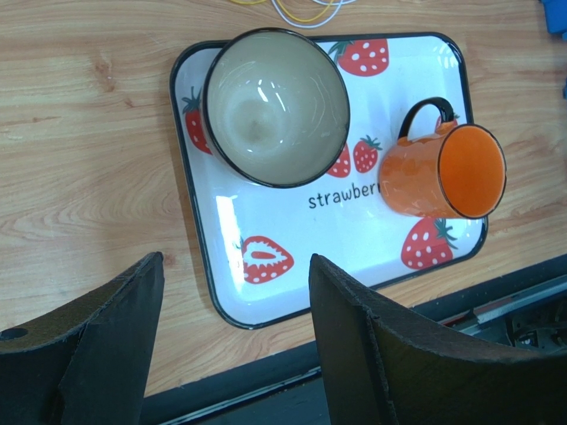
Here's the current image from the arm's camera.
I'm about to grab the orange mug. How wide is it? [cm] Digits only.
Answer:
11.1
Depth to the strawberry tray, please. [cm] Digits only.
Answer:
37.5
What's the distance from my viewpoint to the bowl? [cm] Digits only.
Answer:
36.3
distance camera the orange mug
[cm] Digits only.
Answer:
38.9
